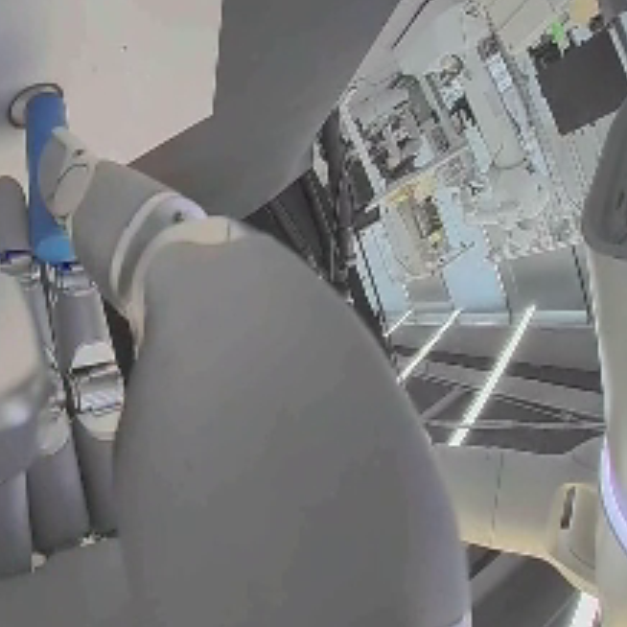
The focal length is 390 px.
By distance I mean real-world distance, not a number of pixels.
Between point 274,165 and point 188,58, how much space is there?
0.32m

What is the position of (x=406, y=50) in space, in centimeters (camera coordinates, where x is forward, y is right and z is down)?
(236.0, 69.1, -131.4)

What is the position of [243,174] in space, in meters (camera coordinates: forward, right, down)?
(0.410, -0.072, -0.121)

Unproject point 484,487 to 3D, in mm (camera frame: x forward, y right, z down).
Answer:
(412, 196, 146)

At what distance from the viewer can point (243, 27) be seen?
16.7cm

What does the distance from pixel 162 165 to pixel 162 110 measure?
6.8 cm

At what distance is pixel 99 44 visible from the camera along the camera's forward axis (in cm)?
10.8

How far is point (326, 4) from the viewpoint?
19.9 cm

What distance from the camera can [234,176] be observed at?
0.40 meters

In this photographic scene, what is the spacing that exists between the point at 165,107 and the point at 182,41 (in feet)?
0.15

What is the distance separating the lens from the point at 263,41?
19.1 cm

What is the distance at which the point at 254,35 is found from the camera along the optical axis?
0.595ft

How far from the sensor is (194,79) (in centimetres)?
17.8

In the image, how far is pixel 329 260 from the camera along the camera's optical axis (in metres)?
0.74

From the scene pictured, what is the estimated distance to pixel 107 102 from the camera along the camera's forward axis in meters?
0.14
